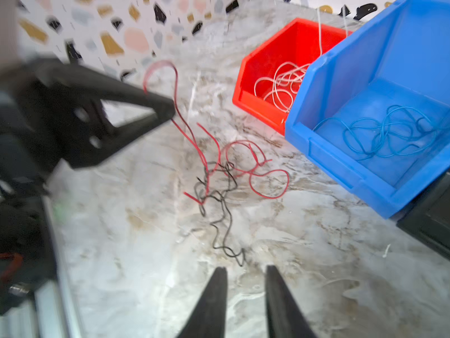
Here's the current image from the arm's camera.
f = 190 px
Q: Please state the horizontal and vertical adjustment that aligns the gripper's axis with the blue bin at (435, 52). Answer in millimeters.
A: Right by 264 mm, up by 105 mm.
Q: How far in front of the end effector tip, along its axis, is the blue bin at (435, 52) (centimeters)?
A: 24.5 cm.
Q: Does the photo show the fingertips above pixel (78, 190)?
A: No.
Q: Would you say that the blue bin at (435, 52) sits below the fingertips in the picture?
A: No.
